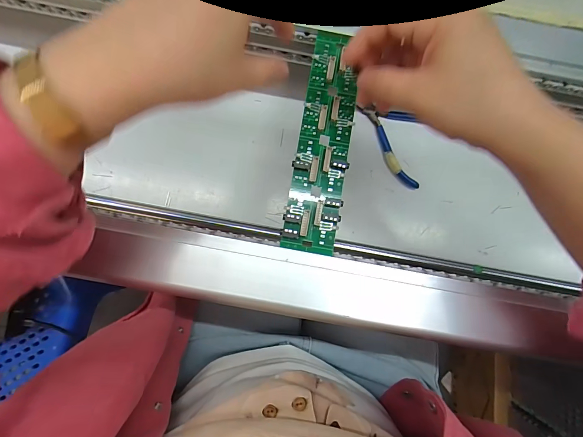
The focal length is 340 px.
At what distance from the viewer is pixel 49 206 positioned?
152mm

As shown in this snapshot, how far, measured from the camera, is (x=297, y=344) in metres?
0.39

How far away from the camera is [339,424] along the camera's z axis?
0.26 meters

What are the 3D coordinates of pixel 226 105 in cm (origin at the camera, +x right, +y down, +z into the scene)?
(-7.1, -12.4, 36.7)

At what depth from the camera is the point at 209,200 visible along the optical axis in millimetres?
371

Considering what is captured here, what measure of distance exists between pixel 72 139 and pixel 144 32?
0.05m

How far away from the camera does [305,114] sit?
274 millimetres

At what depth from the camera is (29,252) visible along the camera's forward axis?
15.8 cm

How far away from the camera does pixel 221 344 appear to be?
39.7 centimetres

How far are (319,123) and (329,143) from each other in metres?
0.02

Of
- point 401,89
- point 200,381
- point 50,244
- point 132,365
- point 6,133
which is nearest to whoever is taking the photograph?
point 6,133

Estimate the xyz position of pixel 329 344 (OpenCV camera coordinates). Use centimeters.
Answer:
(4.5, 15.0, 39.8)

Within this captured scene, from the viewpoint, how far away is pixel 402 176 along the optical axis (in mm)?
372

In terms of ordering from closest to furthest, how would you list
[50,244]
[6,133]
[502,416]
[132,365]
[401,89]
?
[6,133] < [50,244] < [401,89] < [132,365] < [502,416]

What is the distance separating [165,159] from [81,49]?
0.24 m

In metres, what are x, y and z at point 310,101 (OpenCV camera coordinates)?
(0.016, -0.097, 0.276)

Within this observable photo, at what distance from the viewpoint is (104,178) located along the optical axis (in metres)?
0.37

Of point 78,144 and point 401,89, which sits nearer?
point 78,144

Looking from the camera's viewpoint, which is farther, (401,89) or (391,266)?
(391,266)

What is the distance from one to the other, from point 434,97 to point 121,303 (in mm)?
614

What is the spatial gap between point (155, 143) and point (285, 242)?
208 millimetres

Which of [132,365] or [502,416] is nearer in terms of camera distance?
[132,365]

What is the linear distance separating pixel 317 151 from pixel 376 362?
0.885ft
